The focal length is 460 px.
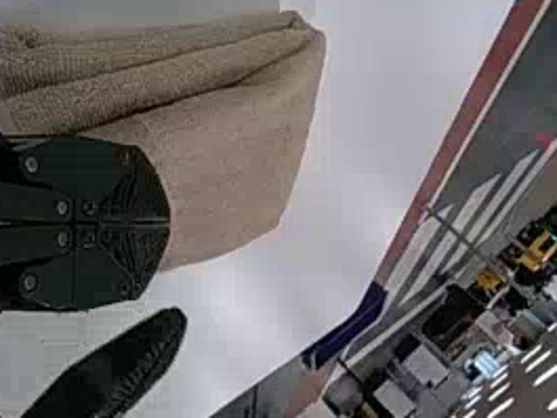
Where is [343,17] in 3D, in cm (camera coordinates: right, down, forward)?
(5.0, -14.4, 34.3)

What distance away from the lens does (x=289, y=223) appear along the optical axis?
50.9 cm

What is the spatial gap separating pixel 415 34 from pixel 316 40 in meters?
0.17

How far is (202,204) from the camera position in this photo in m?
0.32

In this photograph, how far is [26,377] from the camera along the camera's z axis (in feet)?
1.28

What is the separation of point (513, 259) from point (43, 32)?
30.979ft

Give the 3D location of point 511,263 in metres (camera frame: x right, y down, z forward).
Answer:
(4.557, 1.067, 8.449)

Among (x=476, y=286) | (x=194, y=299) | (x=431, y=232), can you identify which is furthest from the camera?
(x=476, y=286)

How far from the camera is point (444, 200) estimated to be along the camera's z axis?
4.00 meters

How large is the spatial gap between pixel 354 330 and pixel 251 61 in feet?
7.70

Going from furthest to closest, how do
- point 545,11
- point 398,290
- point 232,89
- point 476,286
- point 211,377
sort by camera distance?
point 476,286, point 398,290, point 545,11, point 211,377, point 232,89

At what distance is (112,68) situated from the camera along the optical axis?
0.23 meters

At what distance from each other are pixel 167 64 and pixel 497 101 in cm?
347.9

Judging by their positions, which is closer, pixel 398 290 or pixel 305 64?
pixel 305 64

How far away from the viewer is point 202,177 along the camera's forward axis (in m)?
0.30

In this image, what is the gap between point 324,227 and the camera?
583 millimetres

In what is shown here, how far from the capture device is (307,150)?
1.425 feet

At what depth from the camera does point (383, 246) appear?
2.652ft

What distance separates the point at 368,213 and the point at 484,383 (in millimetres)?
8972

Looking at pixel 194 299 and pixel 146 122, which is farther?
pixel 194 299

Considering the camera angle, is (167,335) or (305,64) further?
(305,64)

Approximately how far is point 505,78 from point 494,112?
13.85 inches

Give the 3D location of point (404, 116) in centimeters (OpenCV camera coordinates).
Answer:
(14.6, -10.6, 51.5)
